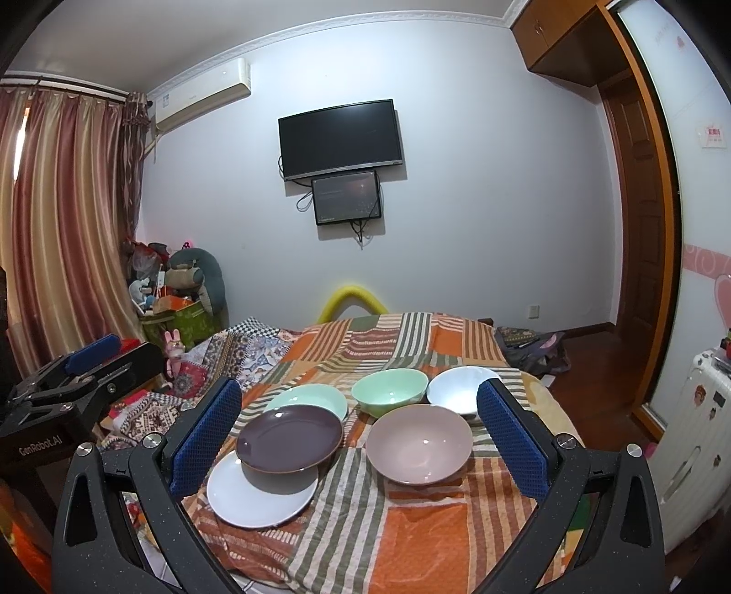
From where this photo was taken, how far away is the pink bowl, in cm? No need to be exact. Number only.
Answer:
41
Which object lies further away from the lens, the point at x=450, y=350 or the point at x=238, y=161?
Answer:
point at x=238, y=161
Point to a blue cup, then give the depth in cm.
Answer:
blue cup not visible
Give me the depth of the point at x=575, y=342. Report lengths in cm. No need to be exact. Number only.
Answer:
166
